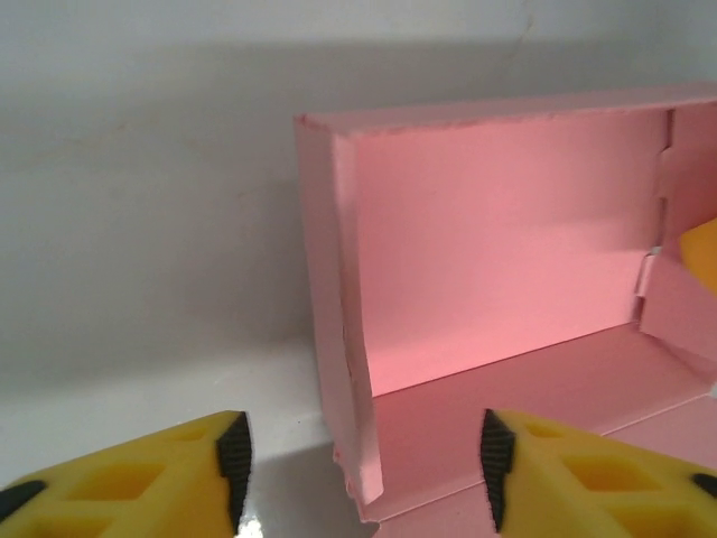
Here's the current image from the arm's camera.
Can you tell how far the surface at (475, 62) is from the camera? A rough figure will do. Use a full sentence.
Along the camera's viewing axis, the surface at (475, 62) is 18 centimeters out.
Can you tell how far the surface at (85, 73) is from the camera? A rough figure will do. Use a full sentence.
Along the camera's viewing axis, the surface at (85, 73) is 14 centimeters out.
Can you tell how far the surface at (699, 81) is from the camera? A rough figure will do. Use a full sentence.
Along the camera's viewing axis, the surface at (699, 81) is 21 centimeters out.
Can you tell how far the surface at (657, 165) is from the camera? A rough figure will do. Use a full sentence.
Along the camera's viewing axis, the surface at (657, 165) is 18 centimeters out.
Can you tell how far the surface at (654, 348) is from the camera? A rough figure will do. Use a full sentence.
Along the camera's viewing axis, the surface at (654, 348) is 19 centimeters out.
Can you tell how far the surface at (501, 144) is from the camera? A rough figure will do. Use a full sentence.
Along the camera's viewing axis, the surface at (501, 144) is 16 centimeters out.
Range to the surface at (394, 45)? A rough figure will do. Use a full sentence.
The estimated depth of the surface at (394, 45) from the camera is 17 centimeters.
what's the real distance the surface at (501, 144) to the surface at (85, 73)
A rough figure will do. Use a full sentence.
The Euclidean distance from the surface at (501, 144) to the surface at (85, 73) measures 14 centimeters.
